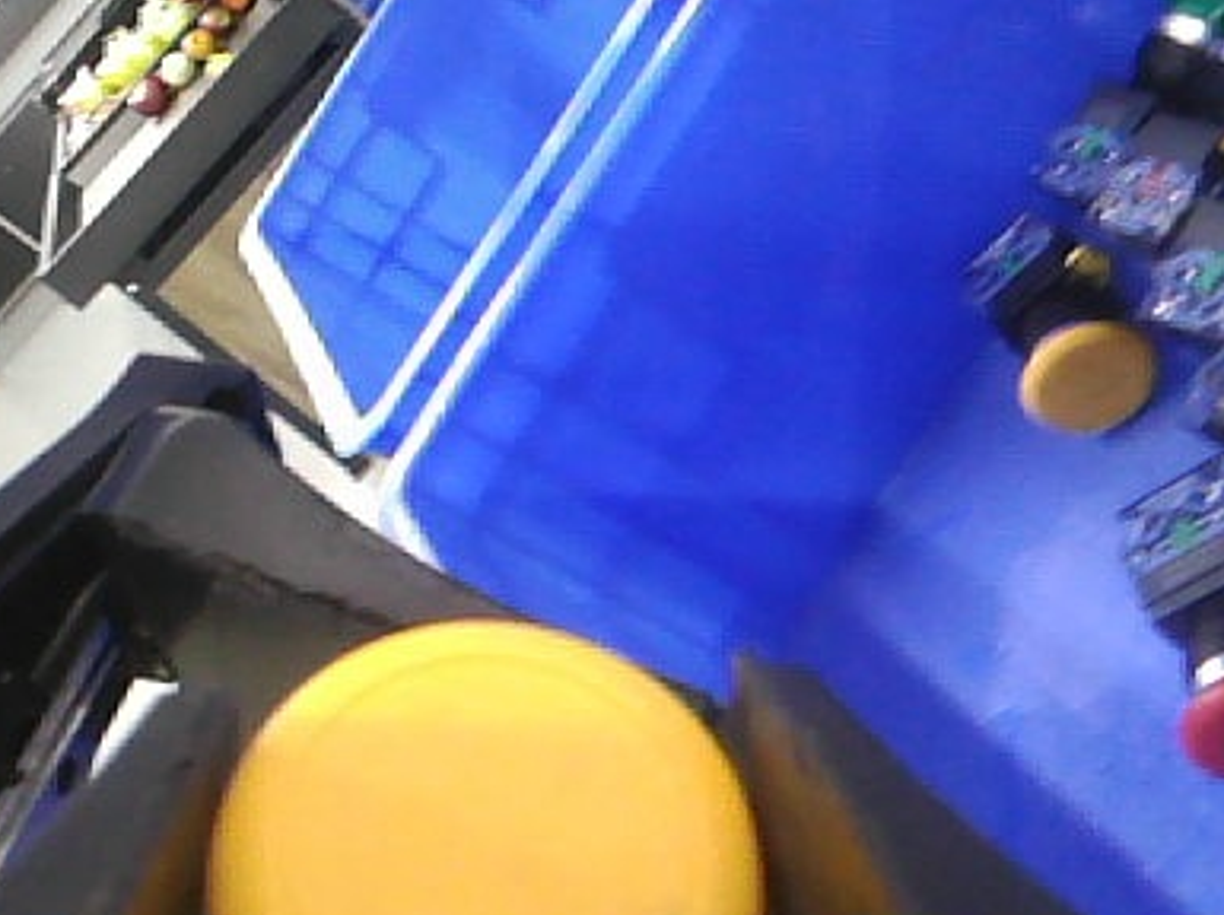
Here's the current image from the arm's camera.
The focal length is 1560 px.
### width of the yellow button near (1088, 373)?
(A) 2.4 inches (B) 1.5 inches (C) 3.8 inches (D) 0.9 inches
B

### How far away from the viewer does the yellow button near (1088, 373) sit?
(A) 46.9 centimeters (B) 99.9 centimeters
A

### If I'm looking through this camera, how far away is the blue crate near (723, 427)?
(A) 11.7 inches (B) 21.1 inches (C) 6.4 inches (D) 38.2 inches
B

